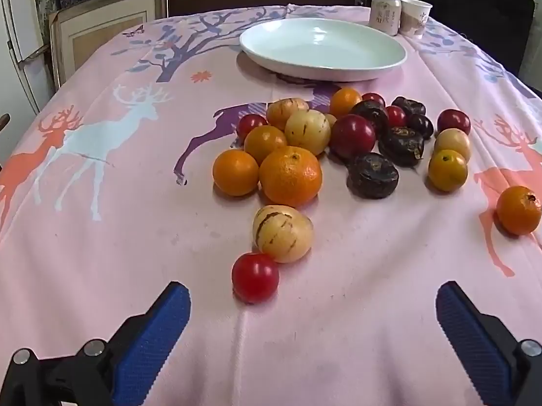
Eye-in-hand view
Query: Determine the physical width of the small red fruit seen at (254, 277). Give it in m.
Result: Somewhere near 0.028 metres.
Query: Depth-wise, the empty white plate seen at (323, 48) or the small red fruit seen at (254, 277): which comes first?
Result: the small red fruit
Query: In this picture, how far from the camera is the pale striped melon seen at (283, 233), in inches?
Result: The pale striped melon seen at (283, 233) sits about 7.0 inches away.
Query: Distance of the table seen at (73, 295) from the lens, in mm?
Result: About 159 millimetres from the camera.
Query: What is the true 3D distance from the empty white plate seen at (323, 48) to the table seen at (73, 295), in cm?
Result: Estimated: 47.6 centimetres.
